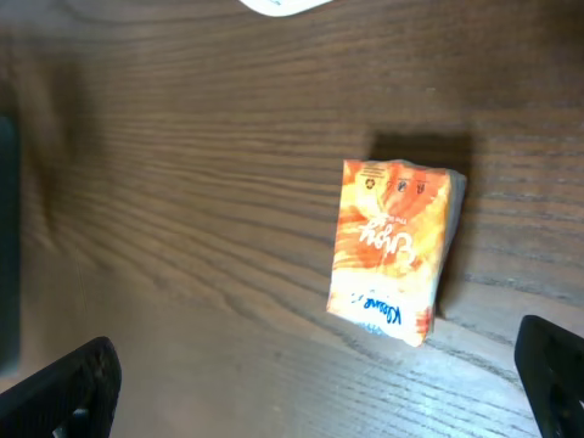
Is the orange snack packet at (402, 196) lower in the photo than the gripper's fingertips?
No.
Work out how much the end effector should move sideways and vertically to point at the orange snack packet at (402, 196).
40mm right and 11mm up should do it.
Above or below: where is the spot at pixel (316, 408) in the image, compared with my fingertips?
In the image, the spot at pixel (316, 408) is below the fingertips.
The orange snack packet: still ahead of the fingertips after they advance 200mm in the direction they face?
no
